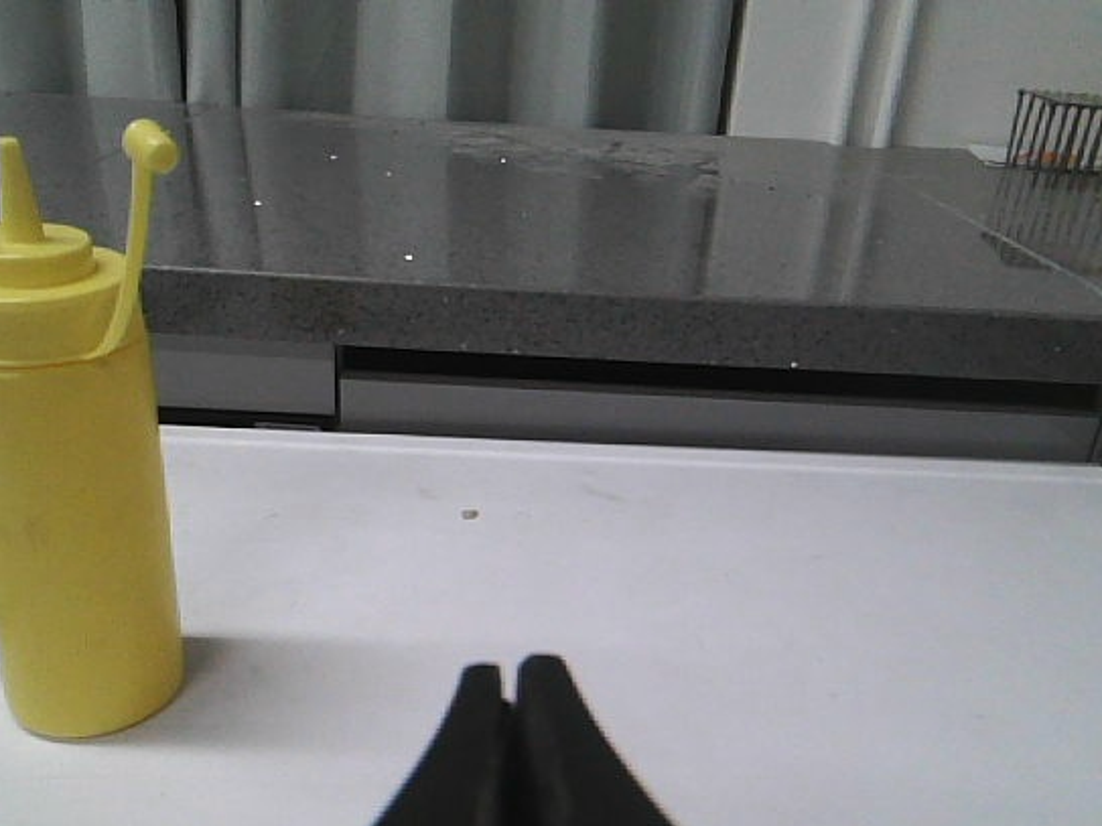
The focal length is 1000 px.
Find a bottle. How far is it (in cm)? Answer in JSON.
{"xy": [37, 335], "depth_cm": 29.3}
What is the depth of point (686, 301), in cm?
55.2
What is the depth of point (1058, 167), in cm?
102.8
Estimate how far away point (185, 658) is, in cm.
40.1
